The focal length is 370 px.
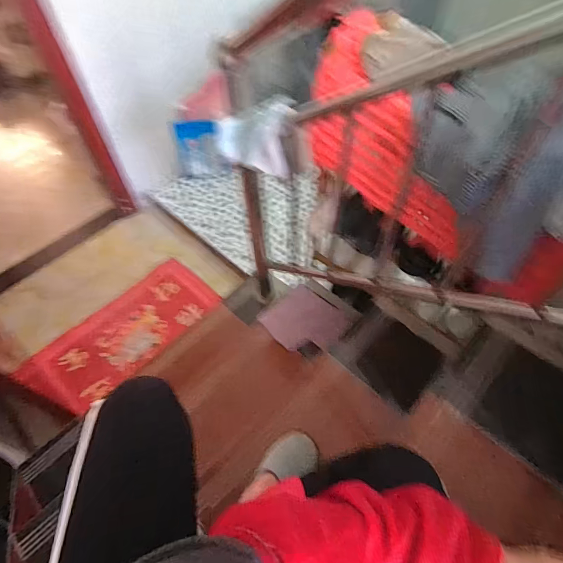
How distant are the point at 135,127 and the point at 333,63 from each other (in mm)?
1394

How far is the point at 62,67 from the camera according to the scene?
1.500 meters

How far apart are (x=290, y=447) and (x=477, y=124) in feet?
2.199

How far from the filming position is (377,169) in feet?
2.624

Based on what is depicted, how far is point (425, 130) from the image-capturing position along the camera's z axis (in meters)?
0.676

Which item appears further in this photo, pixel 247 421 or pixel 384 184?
pixel 247 421

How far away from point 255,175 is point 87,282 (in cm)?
118.4

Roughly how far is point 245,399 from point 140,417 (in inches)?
12.22

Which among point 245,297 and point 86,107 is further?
point 86,107

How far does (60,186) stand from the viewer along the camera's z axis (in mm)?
1957

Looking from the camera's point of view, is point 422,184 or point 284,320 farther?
point 284,320

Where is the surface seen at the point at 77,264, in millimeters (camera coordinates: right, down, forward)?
(-997, -82, 1805)

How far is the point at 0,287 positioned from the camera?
1.640 m

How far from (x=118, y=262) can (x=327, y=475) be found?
1637mm

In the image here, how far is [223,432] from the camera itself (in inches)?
36.37

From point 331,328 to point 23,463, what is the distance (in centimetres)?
100.8

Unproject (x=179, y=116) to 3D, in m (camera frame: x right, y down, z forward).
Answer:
(-0.526, -0.853, 1.906)

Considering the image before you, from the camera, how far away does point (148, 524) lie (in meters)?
0.974

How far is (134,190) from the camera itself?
1.926 metres

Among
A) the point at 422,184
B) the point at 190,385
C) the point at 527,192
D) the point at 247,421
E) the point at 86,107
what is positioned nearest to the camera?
the point at 527,192

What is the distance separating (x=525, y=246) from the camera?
656 mm

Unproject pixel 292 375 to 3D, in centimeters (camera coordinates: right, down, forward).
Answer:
(3.3, 27.0, 106.0)

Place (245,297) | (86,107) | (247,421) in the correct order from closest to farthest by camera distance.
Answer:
(247,421)
(245,297)
(86,107)
